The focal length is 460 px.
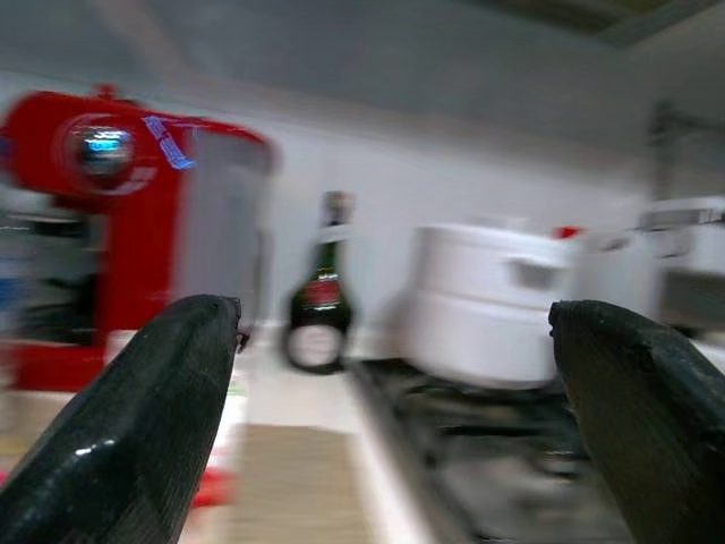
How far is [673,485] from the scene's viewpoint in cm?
6.3

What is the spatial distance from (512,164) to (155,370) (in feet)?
2.606

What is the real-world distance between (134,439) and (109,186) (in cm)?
41.7

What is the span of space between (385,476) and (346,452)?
4.2cm

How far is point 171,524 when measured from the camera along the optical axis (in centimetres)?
6.8

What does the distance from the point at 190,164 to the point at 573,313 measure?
15.86 inches

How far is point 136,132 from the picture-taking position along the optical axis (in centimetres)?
41.0

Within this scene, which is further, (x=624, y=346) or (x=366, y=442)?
(x=366, y=442)

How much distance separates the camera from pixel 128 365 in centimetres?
6.4

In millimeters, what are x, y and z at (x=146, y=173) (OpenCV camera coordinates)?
(-194, -83, 416)

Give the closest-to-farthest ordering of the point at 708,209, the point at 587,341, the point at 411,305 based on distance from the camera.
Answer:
1. the point at 587,341
2. the point at 411,305
3. the point at 708,209

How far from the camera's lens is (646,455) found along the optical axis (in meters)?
0.068

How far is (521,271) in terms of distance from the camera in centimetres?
47.1

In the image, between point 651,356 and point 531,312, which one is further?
point 531,312

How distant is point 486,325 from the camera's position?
0.479 m

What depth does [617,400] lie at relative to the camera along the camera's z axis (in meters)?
0.075

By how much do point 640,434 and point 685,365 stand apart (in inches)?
0.50

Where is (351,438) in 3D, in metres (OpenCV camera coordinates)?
(-0.009, 0.160, 0.427)

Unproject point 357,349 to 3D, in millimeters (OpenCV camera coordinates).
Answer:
(-6, 123, 674)

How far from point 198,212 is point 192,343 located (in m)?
0.392

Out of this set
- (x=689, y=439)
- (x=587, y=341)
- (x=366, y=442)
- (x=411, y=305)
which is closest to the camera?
(x=689, y=439)

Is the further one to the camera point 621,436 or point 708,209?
point 708,209

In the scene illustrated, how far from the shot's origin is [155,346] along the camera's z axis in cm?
6.8
